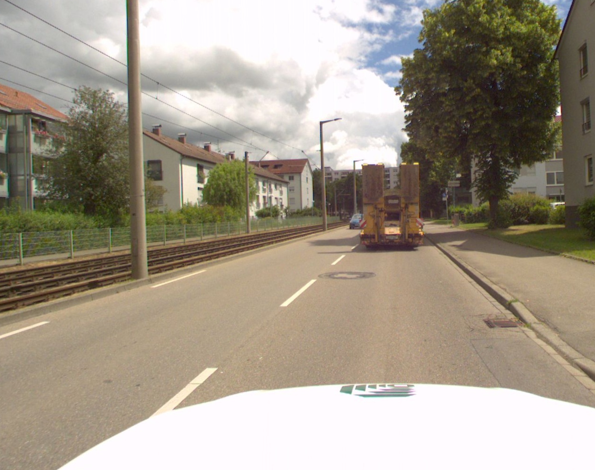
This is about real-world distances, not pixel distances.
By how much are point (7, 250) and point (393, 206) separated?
63.7 feet

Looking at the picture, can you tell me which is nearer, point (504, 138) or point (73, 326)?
point (73, 326)

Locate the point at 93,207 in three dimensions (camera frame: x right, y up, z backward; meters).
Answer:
(-11.03, 1.59, -27.67)

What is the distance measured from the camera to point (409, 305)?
723 centimetres

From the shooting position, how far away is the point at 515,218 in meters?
29.4

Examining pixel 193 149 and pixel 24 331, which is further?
pixel 193 149

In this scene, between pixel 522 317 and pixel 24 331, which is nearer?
pixel 522 317

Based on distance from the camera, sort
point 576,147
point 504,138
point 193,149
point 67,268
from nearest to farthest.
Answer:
1. point 67,268
2. point 576,147
3. point 504,138
4. point 193,149

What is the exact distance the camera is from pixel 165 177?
52.0 meters

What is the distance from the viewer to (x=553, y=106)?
75.2 ft

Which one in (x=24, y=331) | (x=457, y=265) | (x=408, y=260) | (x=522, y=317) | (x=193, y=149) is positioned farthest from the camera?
(x=193, y=149)

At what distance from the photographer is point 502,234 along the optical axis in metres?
21.9

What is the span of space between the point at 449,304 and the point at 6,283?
11.8m

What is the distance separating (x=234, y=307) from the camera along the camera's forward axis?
7842 mm

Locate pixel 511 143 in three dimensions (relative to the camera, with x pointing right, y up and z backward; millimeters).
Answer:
(12422, 5199, -24470)

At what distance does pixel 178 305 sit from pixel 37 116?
92.3 feet

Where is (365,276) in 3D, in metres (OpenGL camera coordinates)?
(1.69, -0.97, -10.83)

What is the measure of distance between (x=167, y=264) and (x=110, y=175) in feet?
34.9

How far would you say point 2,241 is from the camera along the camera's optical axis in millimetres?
20150

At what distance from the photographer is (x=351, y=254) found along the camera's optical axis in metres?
16.8

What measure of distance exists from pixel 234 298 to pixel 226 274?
3618 millimetres

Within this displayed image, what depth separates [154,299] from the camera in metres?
8.81

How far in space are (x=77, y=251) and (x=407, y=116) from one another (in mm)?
17044
